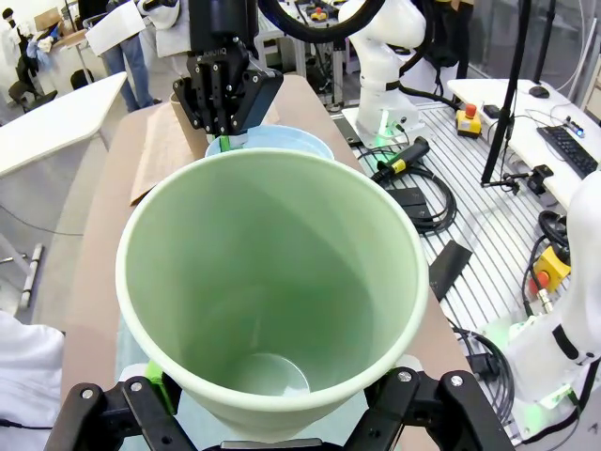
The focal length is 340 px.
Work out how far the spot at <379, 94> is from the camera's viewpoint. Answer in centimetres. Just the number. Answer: 88.3
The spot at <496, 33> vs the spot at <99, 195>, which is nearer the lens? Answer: spot at <99, 195>
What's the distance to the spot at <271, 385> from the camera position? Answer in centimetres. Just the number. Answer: 18.6
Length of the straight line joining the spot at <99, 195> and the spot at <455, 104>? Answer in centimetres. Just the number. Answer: 114.6
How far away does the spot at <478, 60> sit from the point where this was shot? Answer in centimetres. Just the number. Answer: 293.0
